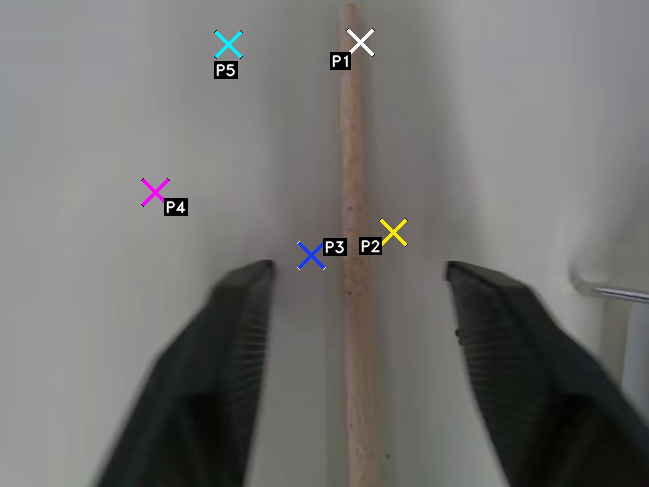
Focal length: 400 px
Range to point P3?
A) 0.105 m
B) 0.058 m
A) 0.105 m
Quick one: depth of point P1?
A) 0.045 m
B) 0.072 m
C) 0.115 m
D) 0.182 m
C) 0.115 m
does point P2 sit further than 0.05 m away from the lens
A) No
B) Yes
B) Yes
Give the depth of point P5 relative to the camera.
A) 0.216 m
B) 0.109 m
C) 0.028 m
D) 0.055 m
B) 0.109 m
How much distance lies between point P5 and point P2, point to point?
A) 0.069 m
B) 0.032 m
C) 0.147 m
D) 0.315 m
A) 0.069 m
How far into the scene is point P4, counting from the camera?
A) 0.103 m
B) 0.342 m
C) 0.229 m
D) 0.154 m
A) 0.103 m
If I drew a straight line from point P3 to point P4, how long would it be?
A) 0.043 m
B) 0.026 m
A) 0.043 m
